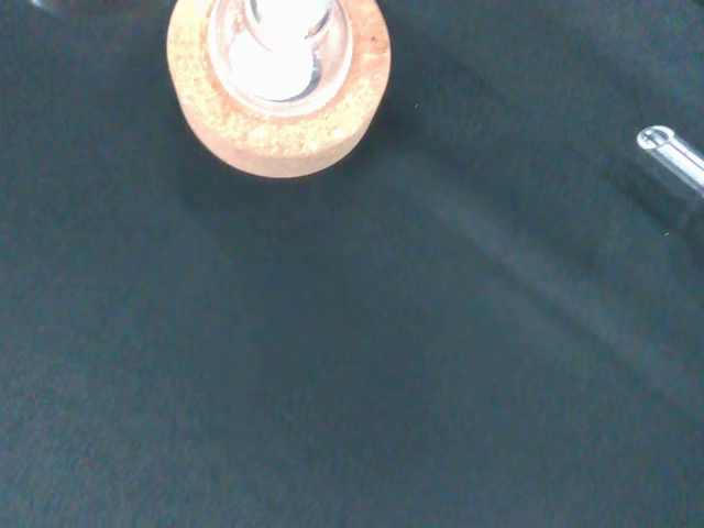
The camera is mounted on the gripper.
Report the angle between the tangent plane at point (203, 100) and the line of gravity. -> About 81°.
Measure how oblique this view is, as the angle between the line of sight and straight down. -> About 12°.
